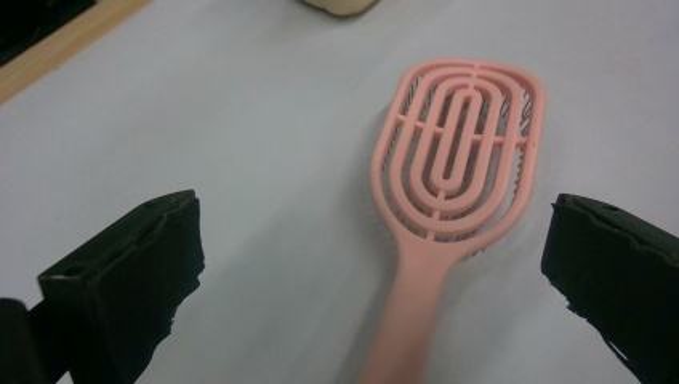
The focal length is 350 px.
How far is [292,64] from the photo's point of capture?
258 millimetres

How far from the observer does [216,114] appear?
0.25m

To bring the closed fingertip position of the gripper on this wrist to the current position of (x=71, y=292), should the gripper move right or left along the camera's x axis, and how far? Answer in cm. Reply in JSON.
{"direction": "left", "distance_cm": 5.2}

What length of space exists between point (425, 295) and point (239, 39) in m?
0.24

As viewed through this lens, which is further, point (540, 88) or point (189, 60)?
point (189, 60)

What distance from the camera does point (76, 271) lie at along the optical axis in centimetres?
5.8

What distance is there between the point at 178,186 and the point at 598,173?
0.809ft

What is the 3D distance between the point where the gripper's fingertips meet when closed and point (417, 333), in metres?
0.06

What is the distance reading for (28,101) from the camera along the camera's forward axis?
293 millimetres

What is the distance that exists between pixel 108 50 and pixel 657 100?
1.337ft

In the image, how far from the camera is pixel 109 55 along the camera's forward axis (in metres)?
0.30

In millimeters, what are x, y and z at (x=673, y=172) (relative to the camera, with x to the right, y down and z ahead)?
(171, -10, 177)

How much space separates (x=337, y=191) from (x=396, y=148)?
4.8cm

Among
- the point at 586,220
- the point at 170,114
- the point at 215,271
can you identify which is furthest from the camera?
the point at 170,114

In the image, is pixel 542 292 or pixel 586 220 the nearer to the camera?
pixel 586 220

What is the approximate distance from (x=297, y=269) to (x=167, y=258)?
119 millimetres

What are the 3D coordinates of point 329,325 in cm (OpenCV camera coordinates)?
(-0.5, 6.7, 17.3)

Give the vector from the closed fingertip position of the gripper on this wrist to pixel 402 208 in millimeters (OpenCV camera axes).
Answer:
(20, 0, 48)

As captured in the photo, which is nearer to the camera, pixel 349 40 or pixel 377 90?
pixel 377 90

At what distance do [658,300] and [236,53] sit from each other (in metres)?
0.28

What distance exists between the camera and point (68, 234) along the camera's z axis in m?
0.23

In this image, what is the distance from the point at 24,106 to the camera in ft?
0.95

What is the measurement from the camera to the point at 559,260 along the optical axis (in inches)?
3.18

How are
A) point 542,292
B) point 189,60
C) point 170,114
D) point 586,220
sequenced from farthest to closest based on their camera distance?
point 189,60 → point 170,114 → point 542,292 → point 586,220

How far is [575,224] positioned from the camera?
0.249ft

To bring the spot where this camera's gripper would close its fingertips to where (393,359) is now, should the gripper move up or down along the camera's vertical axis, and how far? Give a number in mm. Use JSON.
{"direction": "down", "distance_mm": 58}

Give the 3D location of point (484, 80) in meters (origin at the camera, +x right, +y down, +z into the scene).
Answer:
(0.078, -0.060, 0.186)
